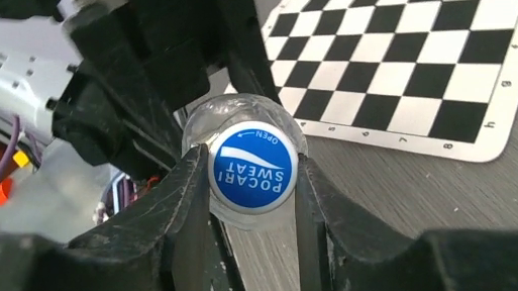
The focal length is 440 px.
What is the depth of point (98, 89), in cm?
45.0
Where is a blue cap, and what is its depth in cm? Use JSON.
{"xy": [252, 152], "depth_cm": 15.1}
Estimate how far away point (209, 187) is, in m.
0.112
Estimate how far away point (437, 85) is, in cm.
36.7
